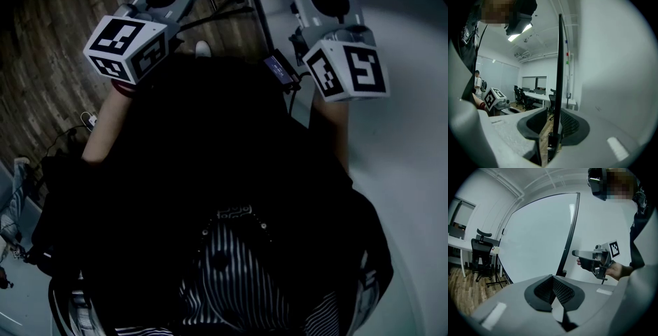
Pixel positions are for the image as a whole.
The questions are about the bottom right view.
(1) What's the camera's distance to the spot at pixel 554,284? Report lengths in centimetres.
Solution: 9.3 cm
